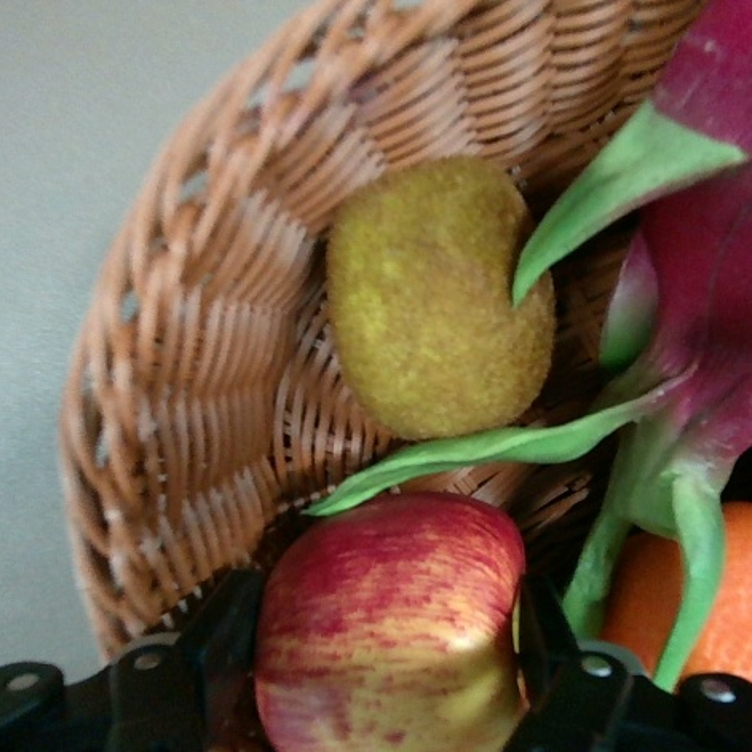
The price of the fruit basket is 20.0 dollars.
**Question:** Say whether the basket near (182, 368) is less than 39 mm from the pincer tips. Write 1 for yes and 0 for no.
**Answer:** 0

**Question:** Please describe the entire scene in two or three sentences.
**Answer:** A brown woven basket resting on a plain grey surface holds a fuzzy kiwi, a red and yellow apple, a dragon fruit with green scales, and a partly visible orange fruit. The black fingers of a gripper extend from the bottom edge of the image on either side of the apple.

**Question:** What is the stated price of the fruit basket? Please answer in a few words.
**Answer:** 20.0 dollars

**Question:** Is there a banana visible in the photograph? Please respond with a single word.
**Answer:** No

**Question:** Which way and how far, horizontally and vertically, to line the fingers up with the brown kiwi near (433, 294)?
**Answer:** 12 mm to the right / 85 mm up

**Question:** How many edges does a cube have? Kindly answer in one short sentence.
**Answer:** A cube has twelve edges.

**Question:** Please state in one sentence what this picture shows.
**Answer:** The picture shows a close view of assorted fruit in a wicker basket, with a black gripper positioned around an apple.

